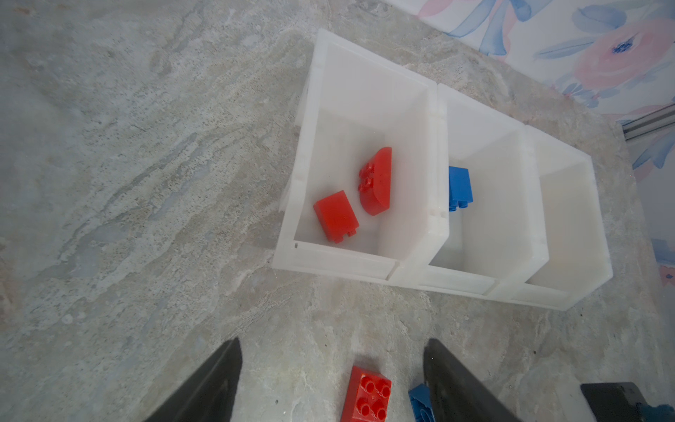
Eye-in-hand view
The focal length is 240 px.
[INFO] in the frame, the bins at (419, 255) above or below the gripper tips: above
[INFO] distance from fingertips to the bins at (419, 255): 13 centimeters
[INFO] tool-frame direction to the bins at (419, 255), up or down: down
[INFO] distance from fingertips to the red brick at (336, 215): 15 centimeters
